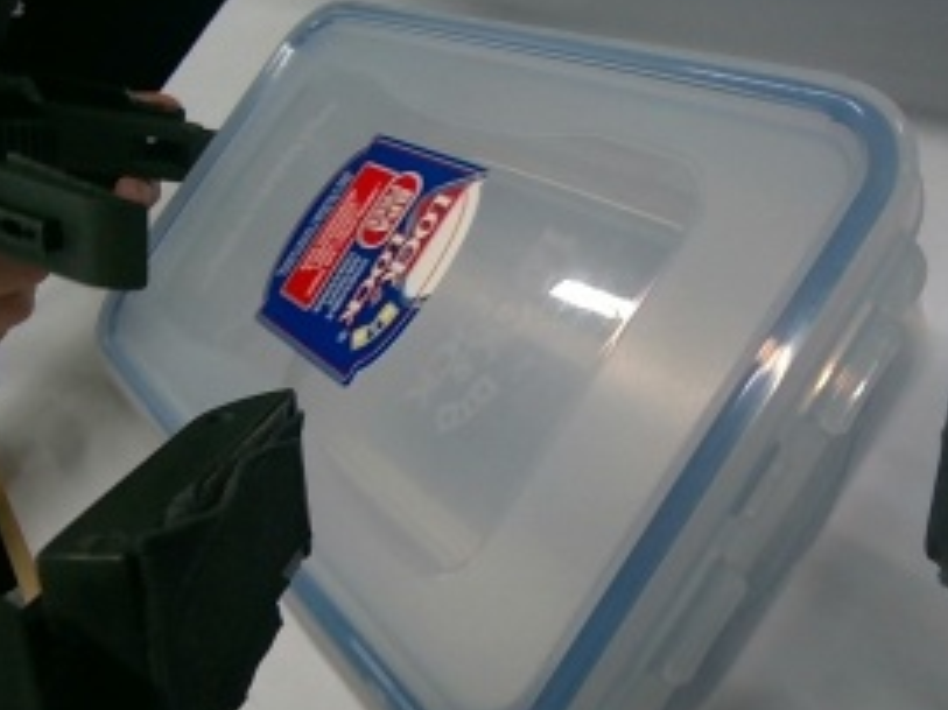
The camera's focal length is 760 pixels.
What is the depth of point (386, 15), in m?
0.19
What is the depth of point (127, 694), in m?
0.06
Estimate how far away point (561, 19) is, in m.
0.27
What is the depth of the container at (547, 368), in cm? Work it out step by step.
Physical span: about 12.1 cm
Opposite edges: (314, 640), (702, 58)
Span in the image = sqrt((702 - 314)^2 + (640 - 58)^2) = 699 px
Depth = focal length * physical span / span in the image = 760 * 12.1 / 699 = 13.2 cm
